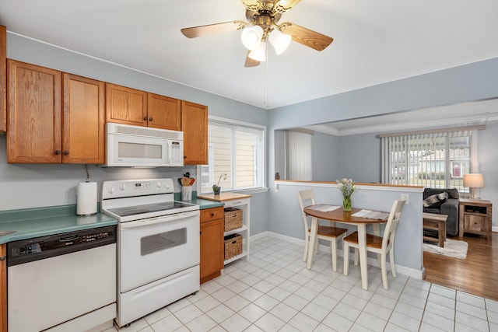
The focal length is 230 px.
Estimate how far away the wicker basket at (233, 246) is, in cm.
311.7
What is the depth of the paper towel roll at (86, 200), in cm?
214.5
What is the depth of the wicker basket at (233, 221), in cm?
313.9
